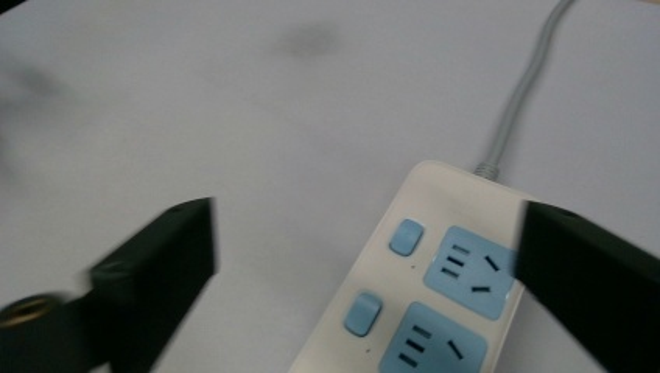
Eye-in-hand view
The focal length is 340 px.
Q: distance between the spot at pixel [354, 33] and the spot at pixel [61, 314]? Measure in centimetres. 30.0 centimetres
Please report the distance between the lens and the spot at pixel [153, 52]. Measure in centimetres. 34.0 centimetres
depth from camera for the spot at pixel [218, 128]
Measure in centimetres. 26.6 centimetres
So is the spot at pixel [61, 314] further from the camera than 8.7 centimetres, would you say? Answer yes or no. No
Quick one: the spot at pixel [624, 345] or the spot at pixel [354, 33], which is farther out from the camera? The spot at pixel [354, 33]
